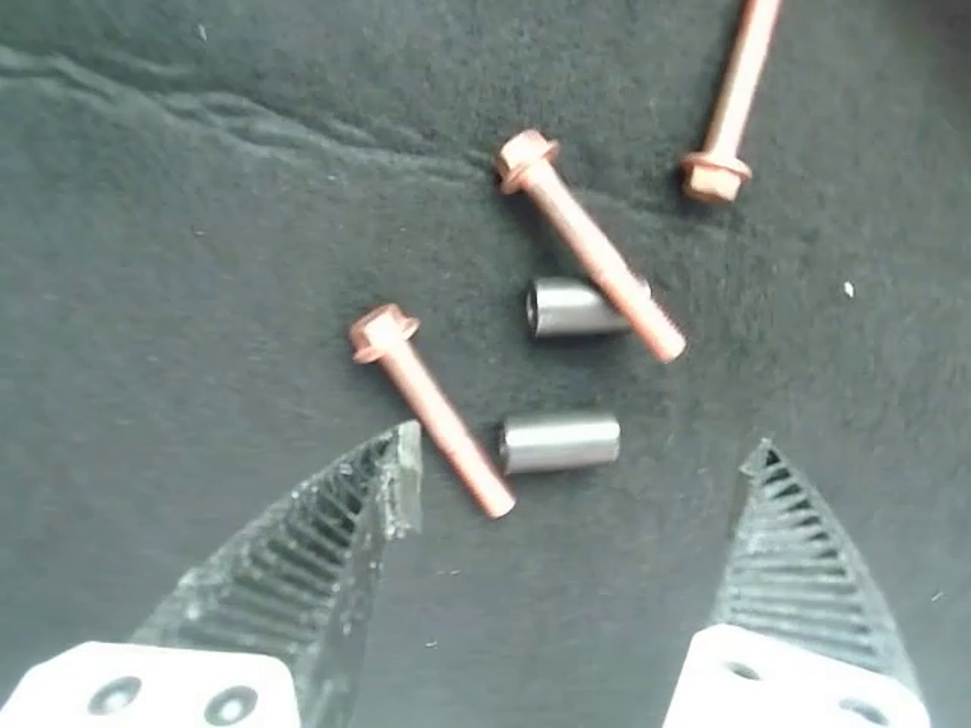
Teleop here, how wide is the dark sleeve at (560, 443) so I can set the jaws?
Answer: 1.6 centimeters
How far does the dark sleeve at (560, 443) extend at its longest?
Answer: 3.6 centimeters
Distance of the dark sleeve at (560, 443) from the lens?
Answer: 20.4 centimeters
